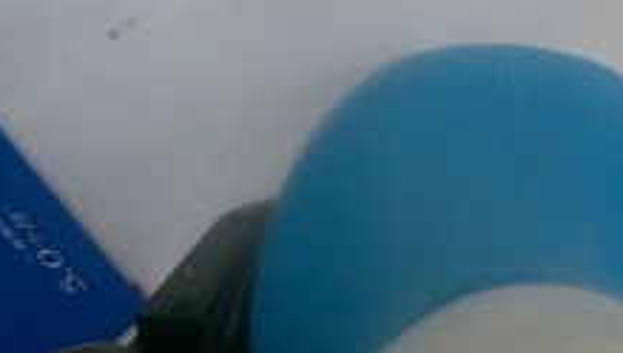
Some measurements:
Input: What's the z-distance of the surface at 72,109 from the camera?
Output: approximately 23.0 cm
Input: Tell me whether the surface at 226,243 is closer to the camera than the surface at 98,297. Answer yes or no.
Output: yes
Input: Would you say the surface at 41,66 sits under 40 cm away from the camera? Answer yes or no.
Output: yes
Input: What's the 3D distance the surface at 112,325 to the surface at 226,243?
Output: approximately 13.3 cm
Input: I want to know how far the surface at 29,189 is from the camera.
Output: approximately 22.3 cm
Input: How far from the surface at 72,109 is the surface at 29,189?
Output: approximately 3.0 cm
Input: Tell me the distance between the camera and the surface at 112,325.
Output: approximately 21.1 cm
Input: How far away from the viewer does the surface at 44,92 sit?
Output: approximately 23.0 cm
